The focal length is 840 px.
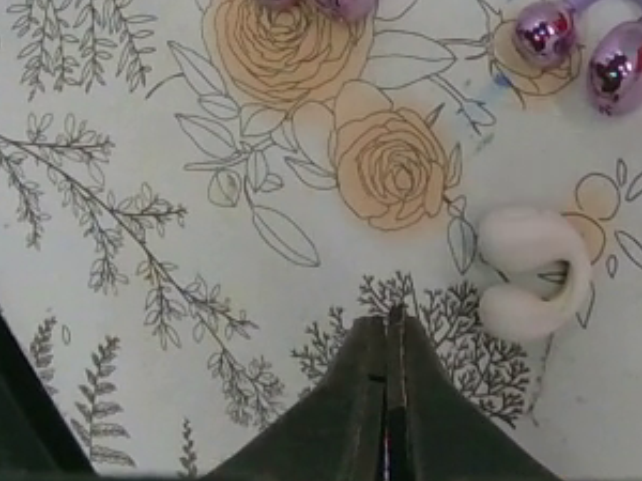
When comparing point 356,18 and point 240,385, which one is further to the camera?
point 240,385

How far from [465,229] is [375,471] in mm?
103

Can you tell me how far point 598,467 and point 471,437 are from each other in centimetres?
9.8

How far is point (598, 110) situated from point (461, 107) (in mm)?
29

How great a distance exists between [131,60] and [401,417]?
0.140 meters

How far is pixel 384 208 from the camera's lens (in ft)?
0.613

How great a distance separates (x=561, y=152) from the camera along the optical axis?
169 mm

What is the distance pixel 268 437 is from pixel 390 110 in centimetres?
10.6

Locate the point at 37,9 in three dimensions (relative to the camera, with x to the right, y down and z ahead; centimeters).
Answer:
(-7.1, -5.9, 21.8)

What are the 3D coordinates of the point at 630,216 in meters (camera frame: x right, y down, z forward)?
(0.063, -0.005, 0.165)

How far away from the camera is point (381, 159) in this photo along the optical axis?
0.609ft

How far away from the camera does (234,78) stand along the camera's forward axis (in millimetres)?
198

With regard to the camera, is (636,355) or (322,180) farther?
(322,180)

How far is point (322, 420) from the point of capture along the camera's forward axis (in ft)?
0.316

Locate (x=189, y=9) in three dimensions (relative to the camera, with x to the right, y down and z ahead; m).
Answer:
(-0.031, -0.055, 0.201)

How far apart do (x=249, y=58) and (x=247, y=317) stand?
0.200ft

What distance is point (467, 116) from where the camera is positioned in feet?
0.579

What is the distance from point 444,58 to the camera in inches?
6.97

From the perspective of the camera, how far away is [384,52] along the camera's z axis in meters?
0.183

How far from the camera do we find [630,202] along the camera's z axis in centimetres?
16.5

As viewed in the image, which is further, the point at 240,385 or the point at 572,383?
the point at 240,385
